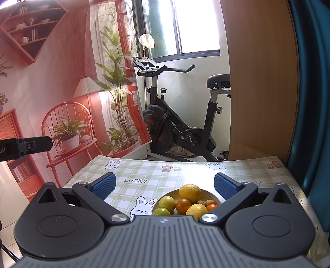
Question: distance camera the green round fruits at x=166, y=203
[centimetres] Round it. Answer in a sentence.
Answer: The green round fruits at x=166, y=203 lies at roughly 38 cm from the camera.

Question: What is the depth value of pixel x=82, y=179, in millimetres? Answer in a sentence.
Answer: The estimated depth of pixel x=82, y=179 from the camera is 577 mm.

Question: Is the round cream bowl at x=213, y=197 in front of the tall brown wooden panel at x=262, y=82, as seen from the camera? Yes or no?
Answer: Yes

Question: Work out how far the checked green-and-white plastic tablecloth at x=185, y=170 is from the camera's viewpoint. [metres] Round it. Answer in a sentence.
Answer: From where the picture was taken, the checked green-and-white plastic tablecloth at x=185, y=170 is about 0.57 m away.

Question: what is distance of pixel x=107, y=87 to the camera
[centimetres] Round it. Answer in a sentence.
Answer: Relative to the camera, pixel x=107, y=87 sits at a depth of 108 cm.

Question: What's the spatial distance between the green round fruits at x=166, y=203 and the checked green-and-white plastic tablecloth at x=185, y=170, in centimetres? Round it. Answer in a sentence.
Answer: As the crow flies, the green round fruits at x=166, y=203 to the checked green-and-white plastic tablecloth at x=185, y=170 is 21 cm.

